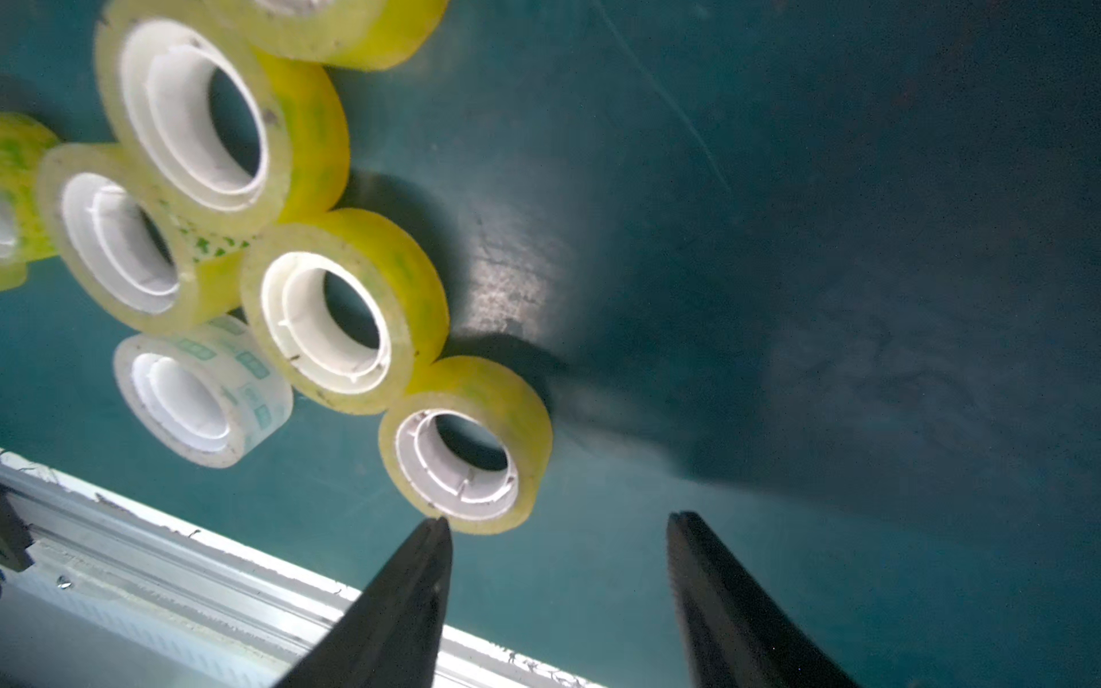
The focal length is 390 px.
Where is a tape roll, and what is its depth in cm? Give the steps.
Position in the image: (520, 417)
Edges: (394, 404), (541, 479)
Apparent span = sqrt((541 - 394)**2 + (479 - 404)**2) = 165 px
Physical span ~ 4.3 cm
Distance = focal length * physical span / apparent span = 390 * 4.3 / 165 = 10.2 cm
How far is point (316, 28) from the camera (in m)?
0.07
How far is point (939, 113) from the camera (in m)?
0.07
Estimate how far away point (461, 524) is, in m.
0.11
